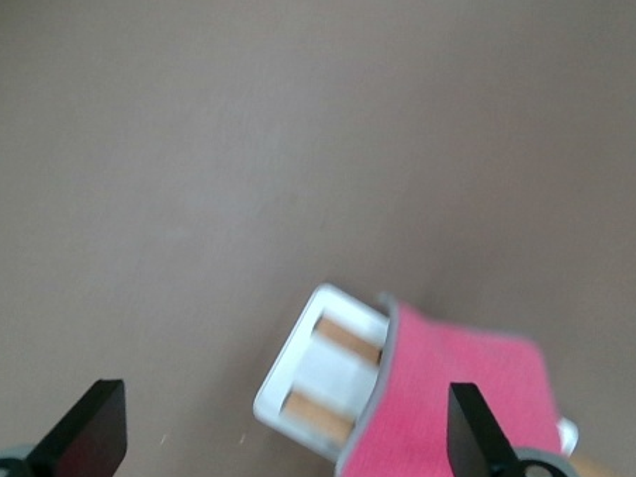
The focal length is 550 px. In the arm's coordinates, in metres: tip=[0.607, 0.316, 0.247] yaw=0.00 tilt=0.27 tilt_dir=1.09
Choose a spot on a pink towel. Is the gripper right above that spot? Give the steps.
Pink towel: at (393, 470)
Where the gripper would land: (270, 317)
Offset right in the picture ≈ 0.059 m
Offset up in the picture ≈ -0.067 m
Picture right, in the arm's axes = (cos(yaw), sin(yaw)) = (cos(0.00), sin(0.00)) = (1.000, 0.000)
Picture up, in the arm's axes = (-sin(yaw), cos(yaw)) = (0.000, 1.000)
Move = offset right × picture right + offset up × picture up = 0.059 × (1.000, 0.000) + (-0.067) × (0.000, 1.000) = (0.059, -0.067) m
Goal = tip + move = (0.607, 0.316) + (0.059, -0.067) = (0.666, 0.249) m
Distance to move = √(0.059² + (-0.067)²) = 0.089 m
Lined up (within 0.02 m)? 0.089 ≥ 0.02, so no
